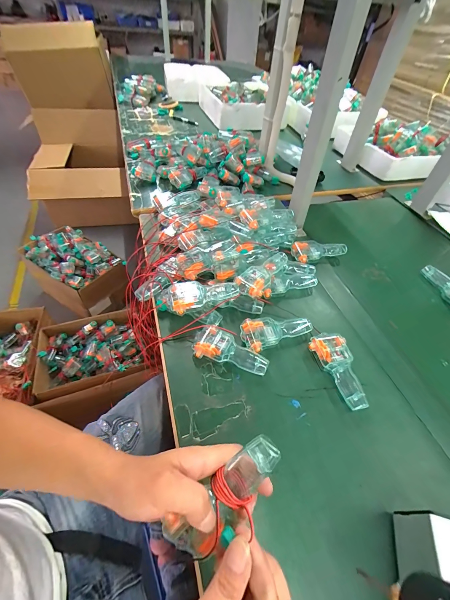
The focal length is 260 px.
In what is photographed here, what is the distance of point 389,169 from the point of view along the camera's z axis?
33.60 inches

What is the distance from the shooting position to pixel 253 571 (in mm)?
190

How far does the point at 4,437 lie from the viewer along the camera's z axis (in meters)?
0.276

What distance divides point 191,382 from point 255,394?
10.0 cm

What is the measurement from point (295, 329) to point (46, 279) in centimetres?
150.7

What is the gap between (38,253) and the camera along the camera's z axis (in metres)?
1.204

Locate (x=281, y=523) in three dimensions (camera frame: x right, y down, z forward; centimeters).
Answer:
(6.7, 26.5, 30.5)

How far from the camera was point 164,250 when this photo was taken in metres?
0.555

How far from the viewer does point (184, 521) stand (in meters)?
0.229

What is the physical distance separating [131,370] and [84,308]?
0.513 meters

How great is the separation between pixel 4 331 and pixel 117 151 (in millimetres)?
1555

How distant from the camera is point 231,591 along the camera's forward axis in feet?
0.600

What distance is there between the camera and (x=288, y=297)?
0.517 meters

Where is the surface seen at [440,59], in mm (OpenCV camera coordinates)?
(1207, -1349, 1444)

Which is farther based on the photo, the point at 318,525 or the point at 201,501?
the point at 318,525

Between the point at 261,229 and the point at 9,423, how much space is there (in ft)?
1.705

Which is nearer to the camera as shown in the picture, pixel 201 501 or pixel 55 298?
pixel 201 501

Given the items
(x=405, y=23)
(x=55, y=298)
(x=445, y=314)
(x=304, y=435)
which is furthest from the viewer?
(x=55, y=298)

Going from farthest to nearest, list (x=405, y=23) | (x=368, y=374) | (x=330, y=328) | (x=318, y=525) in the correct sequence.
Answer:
1. (x=405, y=23)
2. (x=330, y=328)
3. (x=368, y=374)
4. (x=318, y=525)

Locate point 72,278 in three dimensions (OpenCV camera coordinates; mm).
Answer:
(-671, -95, 1131)

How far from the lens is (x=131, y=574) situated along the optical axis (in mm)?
393

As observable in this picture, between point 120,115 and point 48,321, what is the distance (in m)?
0.961
